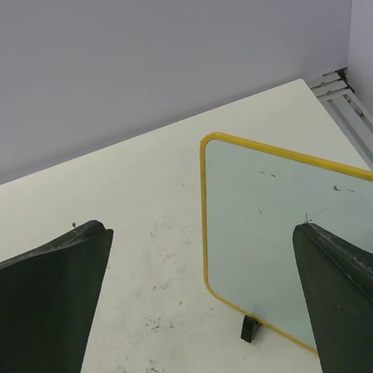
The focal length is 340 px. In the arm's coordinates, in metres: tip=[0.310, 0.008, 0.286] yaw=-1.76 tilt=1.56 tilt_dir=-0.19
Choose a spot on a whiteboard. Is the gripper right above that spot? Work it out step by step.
Whiteboard: at (269, 218)
Going straight down, the gripper lands at: (273, 365)
Gap right in the image ≈ 0.025 m
Gap up in the image ≈ 0.089 m
Image right, in the arm's axes = (cos(yaw), sin(yaw)) = (cos(-1.76), sin(-1.76)) = (-0.188, -0.982)
Image up, in the arm's axes = (-sin(yaw), cos(yaw)) = (0.982, -0.188)
Move = gap right · image right + gap up · image up = 0.025 · (-0.188, -0.982) + 0.089 · (0.982, -0.188) = (0.083, -0.041) m
Target = tip + move = (0.310, 0.008) + (0.083, -0.041) = (0.393, -0.033) m
Distance to move = √(0.083² + (-0.041)²) = 0.093 m
Lined up (within 0.02 m)? 0.093 ≥ 0.02, so no
